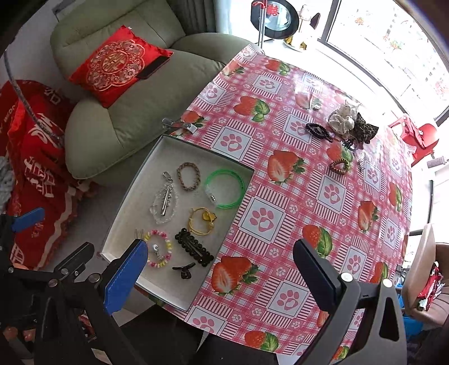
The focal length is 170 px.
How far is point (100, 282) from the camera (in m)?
0.064
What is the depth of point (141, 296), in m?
0.773
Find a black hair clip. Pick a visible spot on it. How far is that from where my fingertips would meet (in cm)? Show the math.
Where the fingertips would meet: pixel (221, 239), depth: about 12.9 cm
Black hair clip: pixel (184, 238), depth: about 30.6 cm
Forward = object depth - fingertip depth = 30.6 - 12.9 = 17.7 cm
Right of the fingertips: about -6.6 cm
Down from the fingertips: about 5.0 cm
Distance = sqrt(forward^2 + right^2 + down^2) = sqrt(17.7^2 + (-6.6)^2 + 5.0^2) = 19.5 cm
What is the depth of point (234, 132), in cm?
37.7
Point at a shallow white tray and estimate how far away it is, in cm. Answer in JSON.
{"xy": [164, 283], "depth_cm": 28.9}
